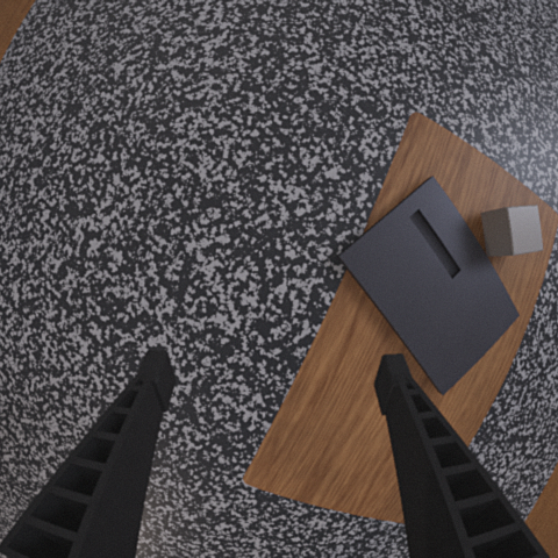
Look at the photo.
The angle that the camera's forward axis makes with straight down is 3 deg.
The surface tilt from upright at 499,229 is 0 deg.
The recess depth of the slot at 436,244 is 0.7 cm.
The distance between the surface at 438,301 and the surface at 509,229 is 9.6 cm.
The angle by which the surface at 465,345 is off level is 0 deg.
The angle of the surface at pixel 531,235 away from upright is 90 deg.
